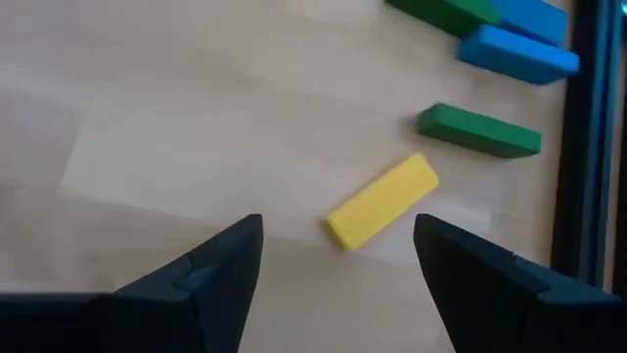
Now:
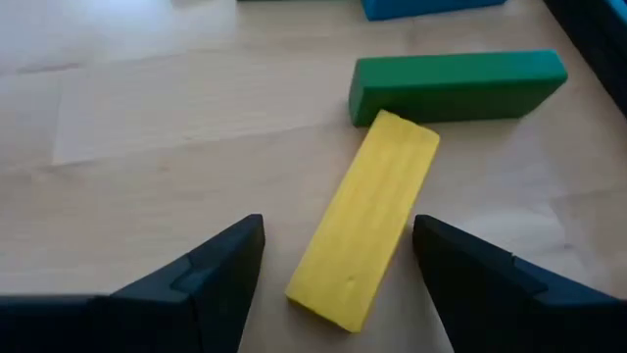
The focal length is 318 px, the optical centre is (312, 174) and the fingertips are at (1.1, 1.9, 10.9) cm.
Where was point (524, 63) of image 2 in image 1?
[523, 135]
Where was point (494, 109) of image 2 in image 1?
[494, 151]
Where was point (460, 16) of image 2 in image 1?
[511, 80]
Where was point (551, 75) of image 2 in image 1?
[531, 148]
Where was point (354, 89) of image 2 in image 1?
[425, 115]
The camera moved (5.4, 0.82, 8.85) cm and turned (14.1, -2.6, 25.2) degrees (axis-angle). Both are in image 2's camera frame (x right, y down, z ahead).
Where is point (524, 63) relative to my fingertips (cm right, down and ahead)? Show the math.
In image 1: (523, 135)
Lens distortion: small
Corrected for the turn = (523, 135) rotated by (-14.1, 2.6, -25.2) degrees = (516, 122)
Shift in y = 122 − 63 = 59 px
Pixels from centre = 122 − 174 = -52 px
Depth = (focal length × move down − pixels from centre × move ahead) / shift = (318 × 0.82 − (-52) × 8.85) / 59 = (260.76 − (-460.2)) / 59 = 720.96 / 59 = 12.2 cm
Right of the camera ≈ 8.3 cm
Down from the camera ≈ -4.3 cm
Offset = (right, down, depth) − fingertips = (8.3, -4.3, 12.2) − (1.1, 1.9, 10.9) = (7.2, -6.2, 1.3) cm
Would the fingertips close on that exact spot? no
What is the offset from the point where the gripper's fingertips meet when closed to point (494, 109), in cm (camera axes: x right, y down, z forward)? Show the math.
In image 1: (494, 151)
Lens distortion: small
Corrected for the turn = (494, 151) rotated by (-14.1, 2.6, -25.2) degrees = (499, 148)
Shift in y = 148 − 109 = 39 px
Pixels from centre = 148 − 174 = -26 px
Depth = (focal length × move down − pixels from centre × move ahead) / shift = (318 × 0.82 − (-26) × 8.85) / 39 = (260.76 − (-230.1)) / 39 = 490.86 / 39 = 12.6 cm
Right of the camera = (x − centre x) × depth / focal length = (494 − 312) × 12.6 / 318 = 7.2 cm
Down from the camera = (y − centre y) × depth / focal length = (109 − 174) × 12.6 / 318 = -2.6 cm
Offset = (right, down, depth) − fingertips = (7.2, -2.6, 12.6) − (1.1, 1.9, 10.9) = (6.1, -4.5, 1.7) cm
Would the fingertips close on that exact spot? no
